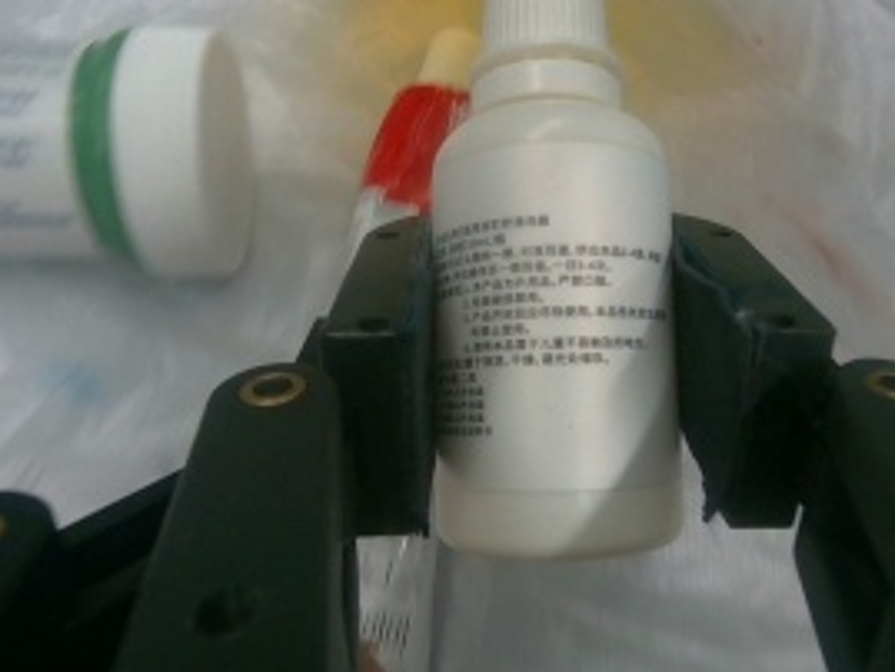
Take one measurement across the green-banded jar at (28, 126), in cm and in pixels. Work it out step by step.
True size ≈ 3.4 cm
Opposite edges: (24, 262), (32, 42)
Size in the image = √((32 − 24)² + (262 − 42)²) = 220 px
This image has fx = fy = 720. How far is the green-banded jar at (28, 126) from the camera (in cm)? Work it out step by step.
Distance from the camera = focal length × true size ÷ size in the image = 720 × 3.4 ÷ 220 = 11.1 cm
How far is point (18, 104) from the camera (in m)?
0.10
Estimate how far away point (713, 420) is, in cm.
8.2
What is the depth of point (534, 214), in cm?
8.7
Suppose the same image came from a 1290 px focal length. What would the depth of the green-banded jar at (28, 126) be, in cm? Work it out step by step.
Distance from the camera = focal length × true size ÷ size in the image = 1290 × 3.4 ÷ 220 = 19.9 cm
